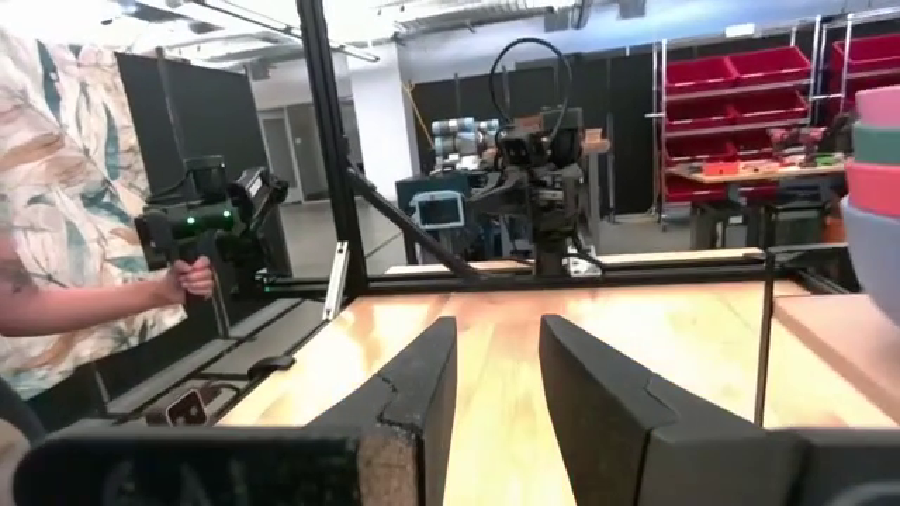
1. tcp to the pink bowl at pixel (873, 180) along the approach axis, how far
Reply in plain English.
The fingertips would draw level with the pink bowl at pixel (873, 180) after a forward move of 9.7 centimetres.
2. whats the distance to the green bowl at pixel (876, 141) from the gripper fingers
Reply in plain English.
From the fingertips, the distance to the green bowl at pixel (876, 141) comes to 19.8 centimetres.
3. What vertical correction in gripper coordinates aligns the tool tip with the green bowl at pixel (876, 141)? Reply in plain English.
For the arm to point straight at the green bowl at pixel (876, 141), its up/down shift in the end effector's frame is 3.5 centimetres up.
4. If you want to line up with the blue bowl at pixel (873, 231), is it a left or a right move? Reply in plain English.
For alignment with the blue bowl at pixel (873, 231), the direction of travel is right.
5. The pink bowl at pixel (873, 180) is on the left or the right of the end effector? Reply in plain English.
To reach the pink bowl at pixel (873, 180), the hand has to go right.
